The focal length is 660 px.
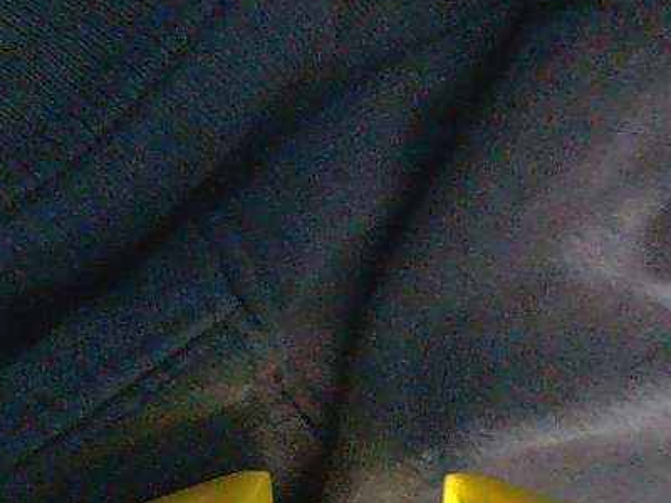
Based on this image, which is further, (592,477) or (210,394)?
(592,477)

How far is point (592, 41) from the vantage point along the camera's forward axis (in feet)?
0.29

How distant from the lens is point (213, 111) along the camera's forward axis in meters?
0.08

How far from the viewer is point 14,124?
2.94 inches

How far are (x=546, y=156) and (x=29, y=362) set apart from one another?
71mm

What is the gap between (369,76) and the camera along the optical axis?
88 mm

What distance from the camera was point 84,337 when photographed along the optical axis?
7.7cm

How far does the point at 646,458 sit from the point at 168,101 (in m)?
0.10

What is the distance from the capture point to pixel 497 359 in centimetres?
9.4

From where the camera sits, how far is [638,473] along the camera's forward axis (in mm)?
111

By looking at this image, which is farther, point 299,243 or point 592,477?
point 592,477

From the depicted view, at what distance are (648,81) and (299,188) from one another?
0.05 metres

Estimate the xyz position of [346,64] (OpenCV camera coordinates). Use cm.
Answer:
(0.1, -2.5, 8.6)

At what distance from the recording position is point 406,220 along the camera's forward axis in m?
0.09

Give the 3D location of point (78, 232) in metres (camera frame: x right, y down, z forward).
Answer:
(-0.030, -0.002, 0.077)

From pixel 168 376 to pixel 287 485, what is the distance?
0.03 m

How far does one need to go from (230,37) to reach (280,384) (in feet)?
0.15

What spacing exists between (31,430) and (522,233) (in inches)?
2.65

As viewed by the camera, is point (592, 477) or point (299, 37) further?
point (592, 477)

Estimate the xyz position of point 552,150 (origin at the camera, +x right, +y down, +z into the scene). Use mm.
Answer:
(30, -14, 90)

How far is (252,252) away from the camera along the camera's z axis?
8.3 centimetres
